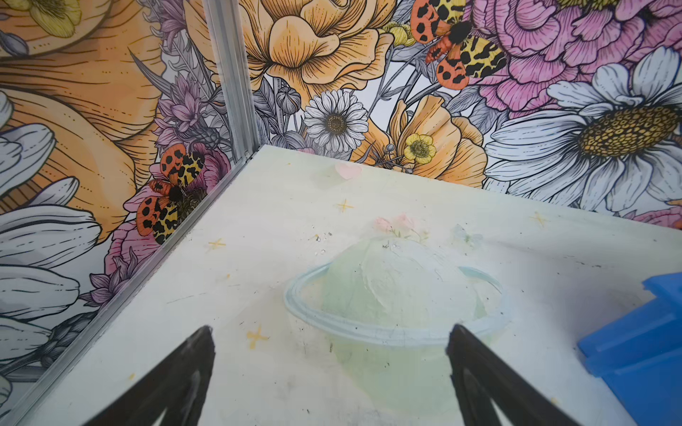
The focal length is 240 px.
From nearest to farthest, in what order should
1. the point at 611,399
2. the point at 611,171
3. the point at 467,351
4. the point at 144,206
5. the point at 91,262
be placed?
1. the point at 467,351
2. the point at 611,399
3. the point at 91,262
4. the point at 144,206
5. the point at 611,171

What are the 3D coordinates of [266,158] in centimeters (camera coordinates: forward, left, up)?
(47.4, 13.3, 8.9)

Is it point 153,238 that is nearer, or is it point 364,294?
point 364,294

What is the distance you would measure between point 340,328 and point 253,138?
16.09 inches

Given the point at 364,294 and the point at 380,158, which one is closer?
the point at 364,294

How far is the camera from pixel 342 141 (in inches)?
19.32

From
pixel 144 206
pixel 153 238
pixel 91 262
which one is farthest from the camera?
pixel 153 238

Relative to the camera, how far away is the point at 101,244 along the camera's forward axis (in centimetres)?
28.9

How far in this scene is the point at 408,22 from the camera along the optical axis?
347mm

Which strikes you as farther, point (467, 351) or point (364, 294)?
point (364, 294)

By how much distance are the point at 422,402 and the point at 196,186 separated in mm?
435

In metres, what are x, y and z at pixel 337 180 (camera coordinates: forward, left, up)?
(0.438, -0.007, 0.044)

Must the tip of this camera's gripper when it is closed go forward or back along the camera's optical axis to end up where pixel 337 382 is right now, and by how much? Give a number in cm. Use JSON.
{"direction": "forward", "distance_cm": 13.2}

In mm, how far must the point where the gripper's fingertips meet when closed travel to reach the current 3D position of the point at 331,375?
168

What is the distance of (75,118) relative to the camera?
0.239 metres

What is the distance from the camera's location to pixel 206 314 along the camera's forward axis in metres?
0.261

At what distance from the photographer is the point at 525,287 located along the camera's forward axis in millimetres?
308

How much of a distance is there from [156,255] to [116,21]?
281 millimetres

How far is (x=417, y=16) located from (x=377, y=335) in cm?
39.8

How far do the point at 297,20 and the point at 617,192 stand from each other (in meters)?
0.608

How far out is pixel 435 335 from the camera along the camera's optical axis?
0.852ft

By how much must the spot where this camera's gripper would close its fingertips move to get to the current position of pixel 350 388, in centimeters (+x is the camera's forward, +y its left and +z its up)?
(12.9, -1.7, -10.8)

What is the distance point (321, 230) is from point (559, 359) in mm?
300

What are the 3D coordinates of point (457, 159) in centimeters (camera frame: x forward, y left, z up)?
(45.0, -23.4, 8.2)

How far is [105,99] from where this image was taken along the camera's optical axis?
261 millimetres

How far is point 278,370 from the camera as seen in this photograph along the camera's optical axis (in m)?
0.229

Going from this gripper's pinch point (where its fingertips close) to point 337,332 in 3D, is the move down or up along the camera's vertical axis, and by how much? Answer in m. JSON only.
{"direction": "down", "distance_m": 0.076}
